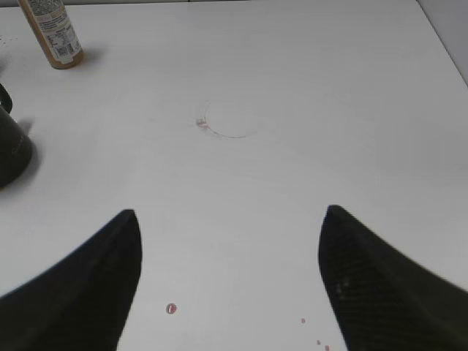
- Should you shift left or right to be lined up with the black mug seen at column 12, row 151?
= left
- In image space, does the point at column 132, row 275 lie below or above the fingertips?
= below
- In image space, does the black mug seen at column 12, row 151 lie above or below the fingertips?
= above
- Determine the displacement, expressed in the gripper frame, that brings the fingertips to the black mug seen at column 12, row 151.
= 0.227 m left, then 0.074 m down, then 0.259 m forward
